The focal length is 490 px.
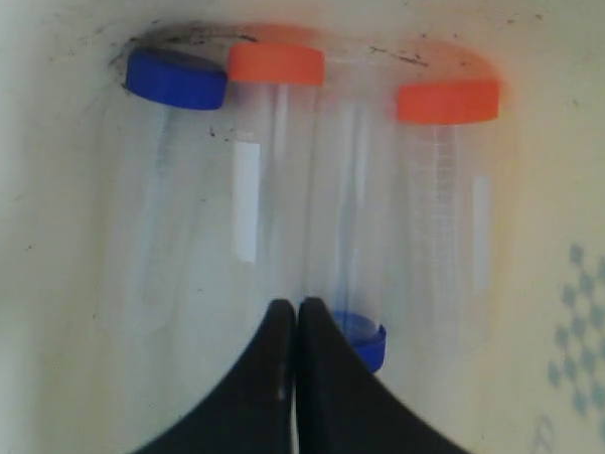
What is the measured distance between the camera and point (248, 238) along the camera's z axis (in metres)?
0.206

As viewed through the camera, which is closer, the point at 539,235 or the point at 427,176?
the point at 539,235

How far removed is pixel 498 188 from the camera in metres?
0.190

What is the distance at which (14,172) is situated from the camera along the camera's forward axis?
138mm

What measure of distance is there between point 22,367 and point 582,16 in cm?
17.8

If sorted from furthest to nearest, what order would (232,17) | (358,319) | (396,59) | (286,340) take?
(358,319)
(396,59)
(232,17)
(286,340)

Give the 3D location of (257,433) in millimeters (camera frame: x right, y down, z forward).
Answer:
(-6, 27, 67)

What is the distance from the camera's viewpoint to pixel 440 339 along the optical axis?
0.215 meters

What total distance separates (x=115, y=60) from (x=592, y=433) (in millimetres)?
184

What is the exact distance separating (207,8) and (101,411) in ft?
0.561

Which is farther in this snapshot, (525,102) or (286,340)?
(525,102)

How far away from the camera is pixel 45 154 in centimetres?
15.2

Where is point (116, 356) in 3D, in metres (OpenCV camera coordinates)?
(-0.081, 0.056, 0.219)

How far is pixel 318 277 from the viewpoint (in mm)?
210

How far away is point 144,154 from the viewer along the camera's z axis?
196 millimetres

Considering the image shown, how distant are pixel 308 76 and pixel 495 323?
122 millimetres

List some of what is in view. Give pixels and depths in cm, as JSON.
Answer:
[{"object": "orange-capped tube", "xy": [274, 134], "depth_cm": 19.4}, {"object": "blue-capped tube", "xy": [172, 164], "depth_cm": 19.8}]

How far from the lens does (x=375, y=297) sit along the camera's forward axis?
0.694 ft
